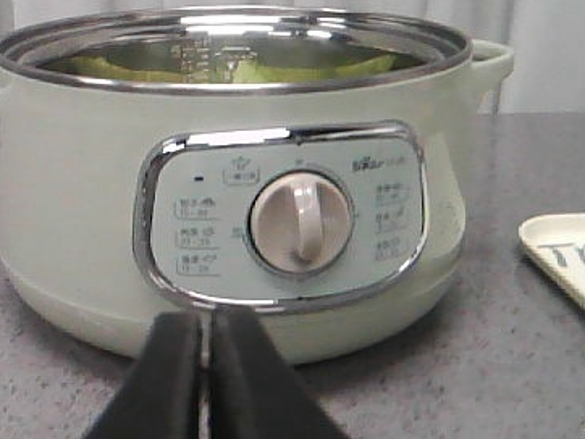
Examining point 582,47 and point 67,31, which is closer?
point 67,31

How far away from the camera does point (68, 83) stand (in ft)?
1.006

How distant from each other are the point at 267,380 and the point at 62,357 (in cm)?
29.7

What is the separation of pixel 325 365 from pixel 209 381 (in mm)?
270

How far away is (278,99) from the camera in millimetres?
299

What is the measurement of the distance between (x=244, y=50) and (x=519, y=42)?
14.99 inches

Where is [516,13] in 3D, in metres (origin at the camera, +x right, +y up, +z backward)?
(0.210, 0.196, -0.781)

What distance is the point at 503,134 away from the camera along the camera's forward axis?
2.411 feet

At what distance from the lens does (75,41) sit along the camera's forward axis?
45.2 centimetres

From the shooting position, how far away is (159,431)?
3.28 inches

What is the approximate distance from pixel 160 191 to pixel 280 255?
52mm

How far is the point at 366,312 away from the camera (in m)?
0.339

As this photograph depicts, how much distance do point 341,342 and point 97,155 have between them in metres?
0.129

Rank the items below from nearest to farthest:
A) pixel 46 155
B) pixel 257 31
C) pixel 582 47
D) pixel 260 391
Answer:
pixel 260 391 < pixel 46 155 < pixel 257 31 < pixel 582 47

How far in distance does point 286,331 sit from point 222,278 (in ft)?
0.124

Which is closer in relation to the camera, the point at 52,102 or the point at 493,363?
the point at 52,102

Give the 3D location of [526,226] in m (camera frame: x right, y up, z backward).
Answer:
(0.136, -0.004, -0.498)

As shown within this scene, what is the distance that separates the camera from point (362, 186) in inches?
12.43

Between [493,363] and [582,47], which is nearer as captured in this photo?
[493,363]

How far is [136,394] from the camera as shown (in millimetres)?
90

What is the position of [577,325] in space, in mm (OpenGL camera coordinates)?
(138, -51, -419)

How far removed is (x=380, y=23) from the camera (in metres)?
0.476

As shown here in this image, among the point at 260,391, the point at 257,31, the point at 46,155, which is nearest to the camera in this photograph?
the point at 260,391
